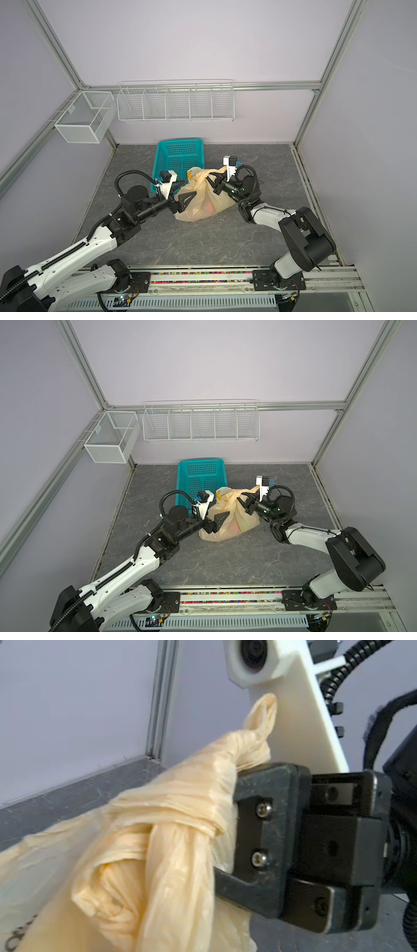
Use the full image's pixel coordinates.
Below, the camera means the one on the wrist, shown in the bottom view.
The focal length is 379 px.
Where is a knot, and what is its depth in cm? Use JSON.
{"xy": [173, 820], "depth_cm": 13.2}
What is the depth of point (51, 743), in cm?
69.2
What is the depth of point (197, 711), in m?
0.82
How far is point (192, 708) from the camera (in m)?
0.82
